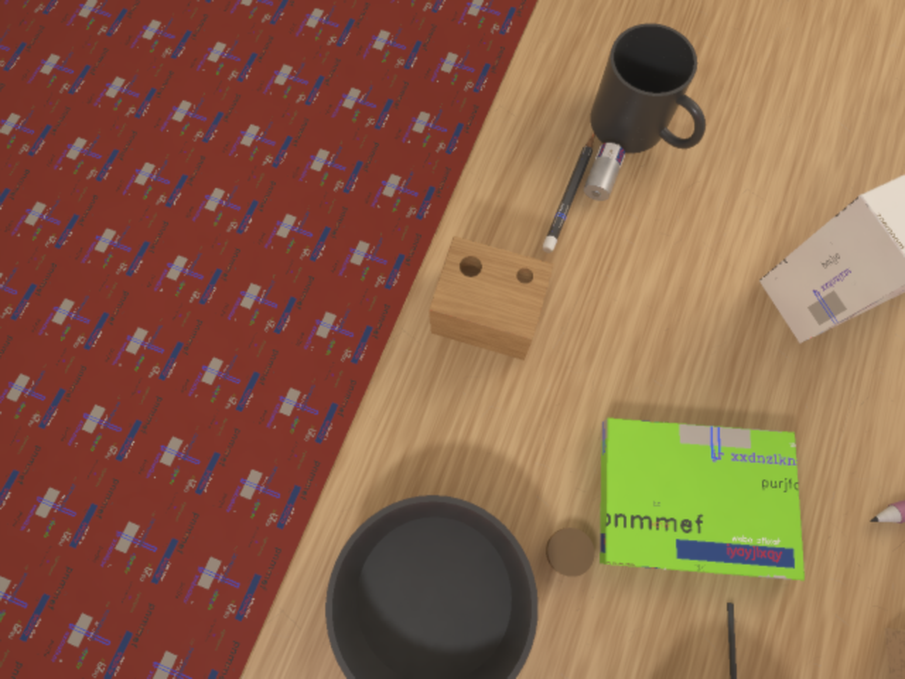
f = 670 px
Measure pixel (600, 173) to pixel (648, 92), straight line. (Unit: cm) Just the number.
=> 8.3
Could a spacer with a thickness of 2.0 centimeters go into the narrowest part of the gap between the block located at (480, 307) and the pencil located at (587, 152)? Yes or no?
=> yes
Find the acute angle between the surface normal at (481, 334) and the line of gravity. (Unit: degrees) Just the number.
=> 90
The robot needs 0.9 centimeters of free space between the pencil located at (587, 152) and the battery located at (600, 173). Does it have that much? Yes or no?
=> no
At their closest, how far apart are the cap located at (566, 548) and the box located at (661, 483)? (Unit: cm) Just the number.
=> 0.7
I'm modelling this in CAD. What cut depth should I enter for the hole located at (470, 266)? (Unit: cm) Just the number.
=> 2.0
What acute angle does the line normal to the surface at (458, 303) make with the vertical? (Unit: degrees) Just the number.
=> 0
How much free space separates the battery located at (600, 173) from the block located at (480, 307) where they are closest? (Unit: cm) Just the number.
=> 10.8
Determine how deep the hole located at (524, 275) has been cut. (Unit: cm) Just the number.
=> 1.0
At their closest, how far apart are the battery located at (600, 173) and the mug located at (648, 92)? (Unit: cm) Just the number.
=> 1.1
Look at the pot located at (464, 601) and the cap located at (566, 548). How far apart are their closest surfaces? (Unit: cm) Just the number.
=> 2.6
